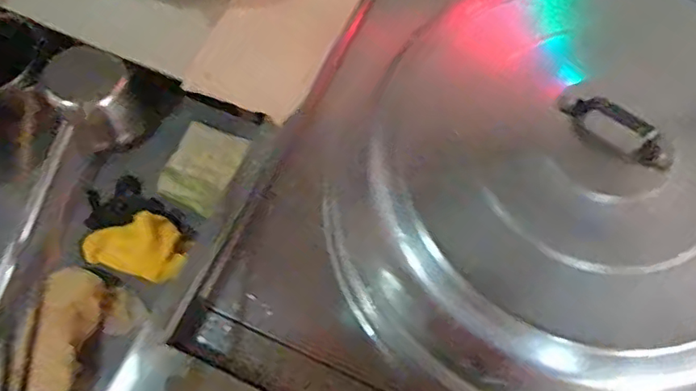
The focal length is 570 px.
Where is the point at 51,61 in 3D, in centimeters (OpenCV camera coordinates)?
(-41.0, -18.5, 80.9)

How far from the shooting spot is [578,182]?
0.659 metres

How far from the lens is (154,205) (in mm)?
846

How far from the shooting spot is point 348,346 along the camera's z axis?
2.321 ft

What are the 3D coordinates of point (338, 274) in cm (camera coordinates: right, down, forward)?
(-1.1, 10.0, 72.7)

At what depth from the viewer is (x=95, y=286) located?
0.782 metres

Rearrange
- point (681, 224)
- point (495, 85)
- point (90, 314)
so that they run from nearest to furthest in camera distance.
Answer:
1. point (681, 224)
2. point (495, 85)
3. point (90, 314)

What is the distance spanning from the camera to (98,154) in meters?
0.870

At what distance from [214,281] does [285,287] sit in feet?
0.315

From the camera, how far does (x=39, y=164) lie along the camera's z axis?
0.849 m

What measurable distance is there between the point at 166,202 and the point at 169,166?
0.055 metres

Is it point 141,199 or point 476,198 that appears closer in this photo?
point 476,198

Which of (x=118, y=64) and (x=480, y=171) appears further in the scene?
(x=118, y=64)

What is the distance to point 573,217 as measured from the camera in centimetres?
66.6

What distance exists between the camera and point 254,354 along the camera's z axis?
2.365ft

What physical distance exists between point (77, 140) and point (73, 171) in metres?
0.048

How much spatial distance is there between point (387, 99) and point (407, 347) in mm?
307

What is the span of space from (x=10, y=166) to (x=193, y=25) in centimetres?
32.8

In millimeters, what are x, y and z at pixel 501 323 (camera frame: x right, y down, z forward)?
(175, 147, 648)

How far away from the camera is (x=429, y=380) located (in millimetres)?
671

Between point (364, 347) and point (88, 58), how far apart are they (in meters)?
0.546

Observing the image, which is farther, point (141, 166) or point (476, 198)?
point (141, 166)

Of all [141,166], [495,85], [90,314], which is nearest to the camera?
[495,85]
